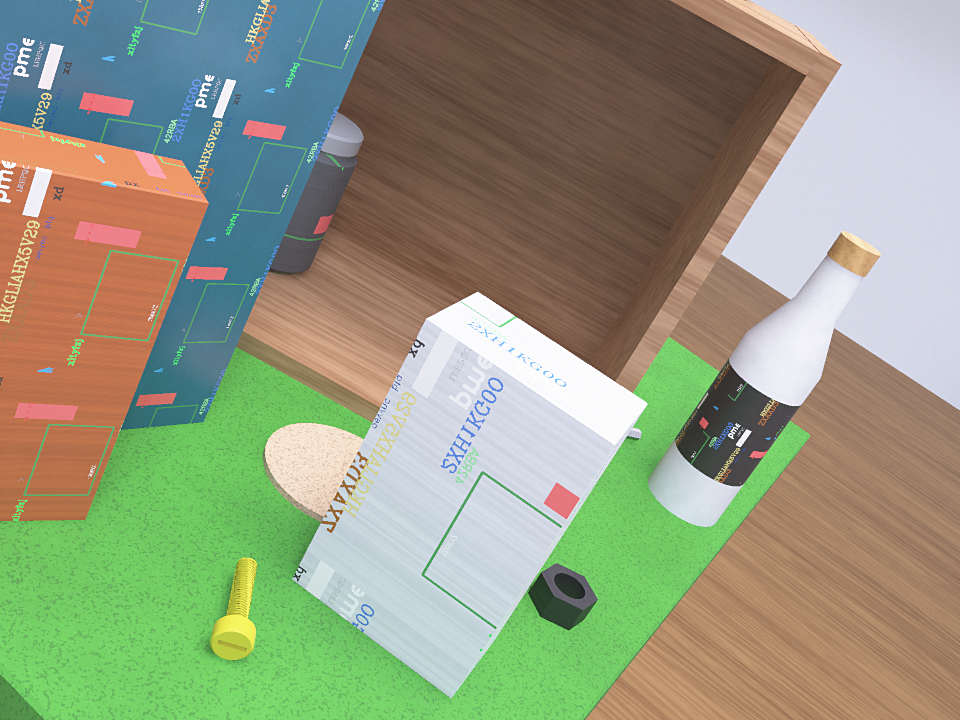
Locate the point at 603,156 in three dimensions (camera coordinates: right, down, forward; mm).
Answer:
(94, -155, 808)

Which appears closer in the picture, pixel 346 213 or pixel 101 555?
pixel 101 555

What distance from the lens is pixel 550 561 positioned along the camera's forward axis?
654 millimetres

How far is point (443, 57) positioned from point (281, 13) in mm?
351

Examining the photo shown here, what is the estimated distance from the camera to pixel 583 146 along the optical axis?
809mm

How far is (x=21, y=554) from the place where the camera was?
18.40 inches

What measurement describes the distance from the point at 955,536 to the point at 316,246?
318.9 cm

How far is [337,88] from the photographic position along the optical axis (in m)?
0.517

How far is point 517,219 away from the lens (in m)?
0.840

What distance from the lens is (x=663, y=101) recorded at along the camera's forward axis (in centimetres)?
78.5

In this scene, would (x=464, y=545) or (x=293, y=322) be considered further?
(x=293, y=322)

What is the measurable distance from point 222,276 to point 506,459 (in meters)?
0.185

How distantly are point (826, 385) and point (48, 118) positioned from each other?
401.8 centimetres

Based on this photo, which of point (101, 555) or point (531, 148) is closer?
point (101, 555)

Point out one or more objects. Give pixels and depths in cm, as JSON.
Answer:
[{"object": "box", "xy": [464, 487], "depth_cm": 48.1}, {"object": "bolt", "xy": [236, 625], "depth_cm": 46.4}]

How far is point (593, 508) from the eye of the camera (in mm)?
733

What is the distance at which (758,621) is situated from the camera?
2418 millimetres

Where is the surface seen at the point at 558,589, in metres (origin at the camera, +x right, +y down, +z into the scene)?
(0.045, 0.130, 0.603)
